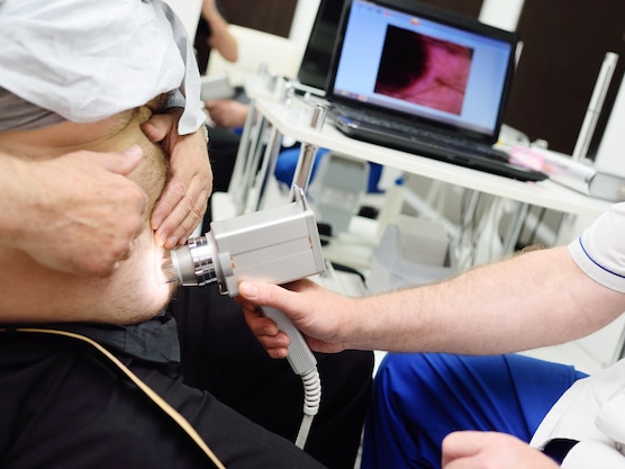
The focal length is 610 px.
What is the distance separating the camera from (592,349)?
212 cm

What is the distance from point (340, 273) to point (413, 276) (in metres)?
0.41

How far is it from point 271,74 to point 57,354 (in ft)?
6.11

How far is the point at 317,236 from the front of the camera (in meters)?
0.73

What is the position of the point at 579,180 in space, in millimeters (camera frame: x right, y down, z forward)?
(695, -140, 1571)

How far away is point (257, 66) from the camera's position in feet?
10.9

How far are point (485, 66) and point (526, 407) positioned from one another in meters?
1.11

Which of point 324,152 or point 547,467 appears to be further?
point 324,152

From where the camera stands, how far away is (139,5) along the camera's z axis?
0.79 meters

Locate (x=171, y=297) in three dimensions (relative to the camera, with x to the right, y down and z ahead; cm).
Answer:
(-19, 9, 84)

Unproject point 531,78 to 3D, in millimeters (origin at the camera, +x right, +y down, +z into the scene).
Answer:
(1307, -934, 3614)

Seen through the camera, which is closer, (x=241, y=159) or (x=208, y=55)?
(x=241, y=159)

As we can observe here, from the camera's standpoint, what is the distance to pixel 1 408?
63cm

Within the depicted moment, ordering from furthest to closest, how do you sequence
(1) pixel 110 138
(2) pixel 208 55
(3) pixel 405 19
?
1. (2) pixel 208 55
2. (3) pixel 405 19
3. (1) pixel 110 138

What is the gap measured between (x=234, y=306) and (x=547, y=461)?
521 mm

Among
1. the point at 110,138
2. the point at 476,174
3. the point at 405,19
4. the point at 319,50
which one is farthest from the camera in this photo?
the point at 319,50

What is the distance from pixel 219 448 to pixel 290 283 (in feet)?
0.77

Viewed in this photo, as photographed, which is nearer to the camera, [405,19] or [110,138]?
[110,138]

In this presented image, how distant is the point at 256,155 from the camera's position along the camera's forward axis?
6.87 ft

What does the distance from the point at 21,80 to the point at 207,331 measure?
1.50 feet

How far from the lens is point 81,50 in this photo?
2.23ft

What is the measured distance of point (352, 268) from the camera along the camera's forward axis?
7.76 feet

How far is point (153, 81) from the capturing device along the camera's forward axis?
74 cm
